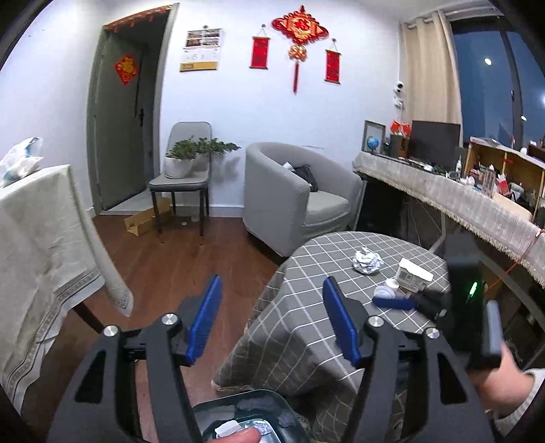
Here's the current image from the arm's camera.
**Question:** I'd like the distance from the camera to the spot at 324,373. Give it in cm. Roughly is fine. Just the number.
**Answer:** 21

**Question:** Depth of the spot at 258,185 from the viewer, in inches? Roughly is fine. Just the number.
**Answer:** 47

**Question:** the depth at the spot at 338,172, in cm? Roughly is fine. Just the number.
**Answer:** 141

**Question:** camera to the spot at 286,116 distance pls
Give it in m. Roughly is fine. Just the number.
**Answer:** 1.51

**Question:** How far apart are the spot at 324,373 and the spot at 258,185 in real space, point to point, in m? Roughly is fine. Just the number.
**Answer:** 1.07

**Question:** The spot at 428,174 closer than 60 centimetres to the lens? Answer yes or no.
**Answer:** No

